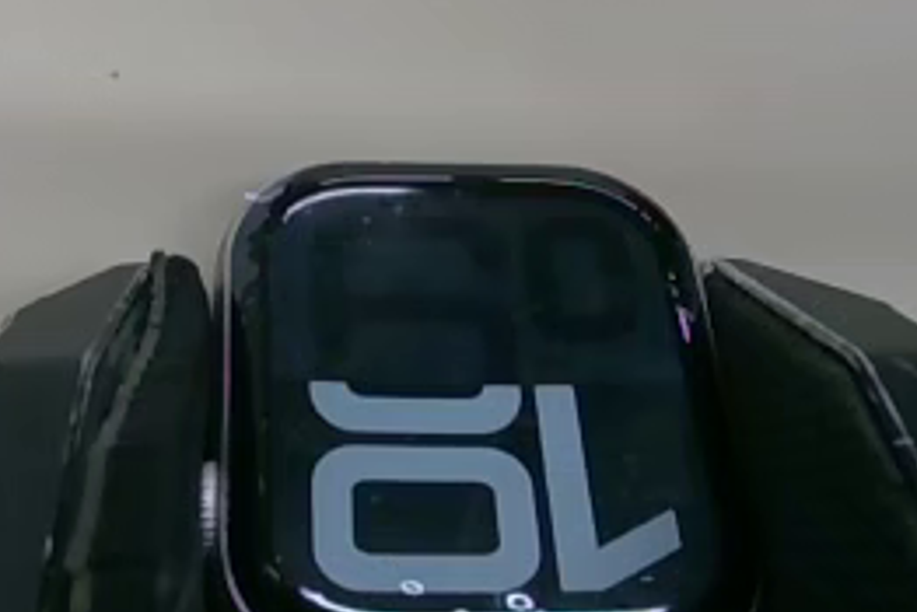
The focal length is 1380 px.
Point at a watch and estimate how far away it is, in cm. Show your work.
Location: (488, 568)
Edge pixels: (229, 610), (750, 610)
Apparent size = 750 - 229 = 521 px
Physical size ≈ 3.2 cm
Distance = focal length · physical size / apparent size = 1380 · 3.2 / 521 = 8.5 cm
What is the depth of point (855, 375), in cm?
7.5
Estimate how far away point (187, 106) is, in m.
0.113
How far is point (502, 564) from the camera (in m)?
0.082
